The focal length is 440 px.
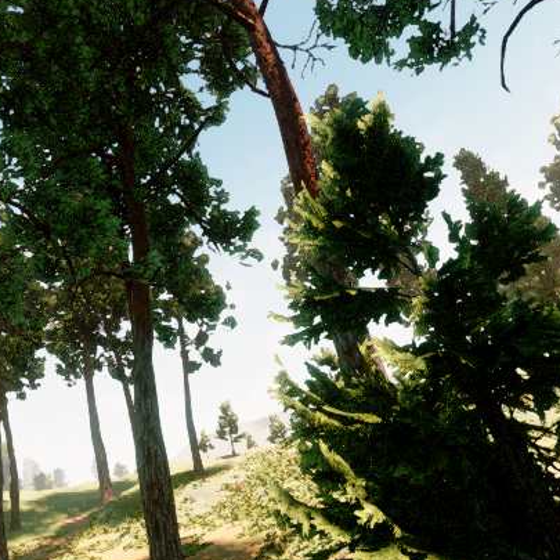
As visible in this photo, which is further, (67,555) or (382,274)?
(67,555)

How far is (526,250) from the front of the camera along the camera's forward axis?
3177 millimetres

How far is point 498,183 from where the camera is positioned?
5202cm

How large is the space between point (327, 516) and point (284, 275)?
5175 cm

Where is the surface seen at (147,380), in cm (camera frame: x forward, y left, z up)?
(1287, 396, -296)

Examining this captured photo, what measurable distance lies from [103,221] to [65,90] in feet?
21.8

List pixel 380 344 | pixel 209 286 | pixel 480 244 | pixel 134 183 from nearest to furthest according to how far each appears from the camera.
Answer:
1. pixel 380 344
2. pixel 480 244
3. pixel 134 183
4. pixel 209 286

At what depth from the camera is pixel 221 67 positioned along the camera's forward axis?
1349 centimetres

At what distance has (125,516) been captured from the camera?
29576 mm

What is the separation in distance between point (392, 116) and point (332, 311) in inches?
51.9

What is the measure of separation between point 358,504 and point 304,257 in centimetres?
4931

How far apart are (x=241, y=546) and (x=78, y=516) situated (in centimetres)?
2677

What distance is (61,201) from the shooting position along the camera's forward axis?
991 centimetres

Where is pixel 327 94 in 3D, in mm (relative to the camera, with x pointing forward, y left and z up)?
(44181, -4530, 18564)

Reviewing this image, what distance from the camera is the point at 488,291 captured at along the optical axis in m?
2.22

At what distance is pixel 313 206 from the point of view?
3.00 meters

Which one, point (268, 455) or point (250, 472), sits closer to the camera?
point (250, 472)

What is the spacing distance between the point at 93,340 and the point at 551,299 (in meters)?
45.2

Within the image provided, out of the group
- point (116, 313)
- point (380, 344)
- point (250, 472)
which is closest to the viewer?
point (380, 344)

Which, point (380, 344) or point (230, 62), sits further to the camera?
point (230, 62)

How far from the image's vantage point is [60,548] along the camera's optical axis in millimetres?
26318

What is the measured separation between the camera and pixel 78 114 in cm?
1177

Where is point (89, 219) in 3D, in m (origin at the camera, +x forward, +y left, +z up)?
(8.12, 3.65, 1.17)
